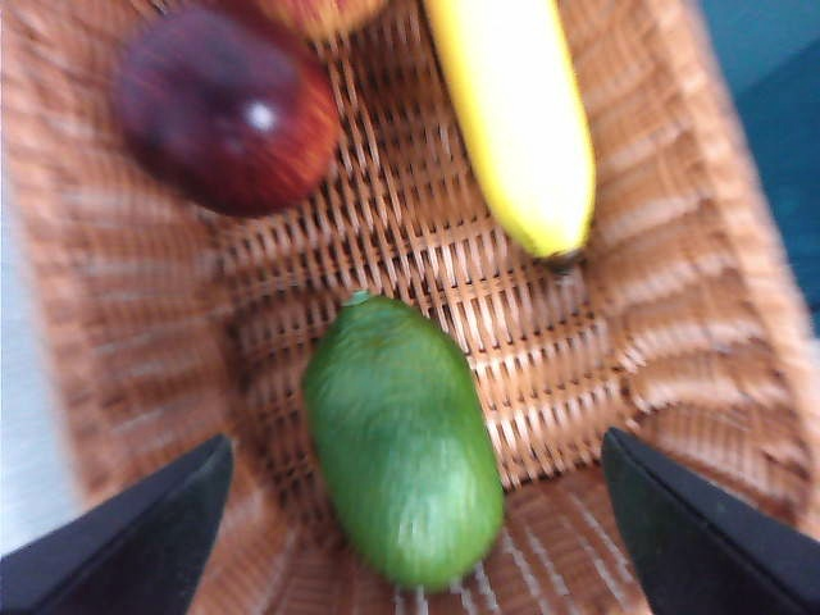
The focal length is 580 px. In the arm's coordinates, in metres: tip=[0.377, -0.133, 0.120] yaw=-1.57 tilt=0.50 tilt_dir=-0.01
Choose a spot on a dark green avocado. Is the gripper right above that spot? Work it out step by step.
Dark green avocado: at (404, 442)
Going straight down, the gripper lands at: (422, 436)
Error right in the image ≈ -0.005 m
Error up in the image ≈ -0.002 m
Image right, in the arm's axes = (cos(yaw), sin(yaw)) = (cos(-1.57), sin(-1.57)) = (0.001, -1.000)
Image up, in the arm's axes = (-sin(yaw), cos(yaw)) = (1.000, 0.001)
Move = error right × image right + error up × image up = -0.005 × (0.001, -1.000) + (-0.002) × (1.000, 0.001) = (-0.002, 0.005) m
Target = tip + move = (0.377, -0.133) + (-0.002, 0.005) = (0.375, -0.128) m
Distance to move = √((-0.002)² + 0.005²) = 0.005 m
Lined up (within 0.02 m)? 0.005 < 0.02, so yes
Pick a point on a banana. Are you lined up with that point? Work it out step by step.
Banana: at (515, 115)
Going straight down, the gripper lands at: (422, 436)
Error right in the image ≈ 0.030 m
Error up in the image ≈ 0.098 m
Image right, in the arm's axes = (cos(yaw), sin(yaw)) = (cos(-1.57), sin(-1.57)) = (0.001, -1.000)
Image up, in the arm's axes = (-sin(yaw), cos(yaw)) = (1.000, 0.001)
Move = error right × image right + error up × image up = 0.030 × (0.001, -1.000) + 0.098 × (1.000, 0.001) = (0.098, -0.030) m
Target = tip + move = (0.377, -0.133) + (0.098, -0.030) = (0.475, -0.163) m
Distance to move = √(0.098² + (-0.030)²) = 0.102 m
Lined up (within 0.02 m)? 0.102 ≥ 0.02, so no
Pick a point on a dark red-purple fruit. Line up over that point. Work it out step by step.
Dark red-purple fruit: at (227, 108)
Going straight down, the gripper lands at: (422, 436)
Error right in the image ≈ -0.053 m
Error up in the image ≈ 0.089 m
Image right, in the arm's axes = (cos(yaw), sin(yaw)) = (cos(-1.57), sin(-1.57)) = (0.001, -1.000)
Image up, in the arm's axes = (-sin(yaw), cos(yaw)) = (1.000, 0.001)
Move = error right × image right + error up × image up = -0.053 × (0.001, -1.000) + 0.089 × (1.000, 0.001) = (0.089, 0.053) m
Target = tip + move = (0.377, -0.133) + (0.089, 0.053) = (0.466, -0.080) m
Distance to move = √(0.089² + 0.053²) = 0.104 m
Lined up before moving (within 0.02 m)? 0.104 ≥ 0.02, so no
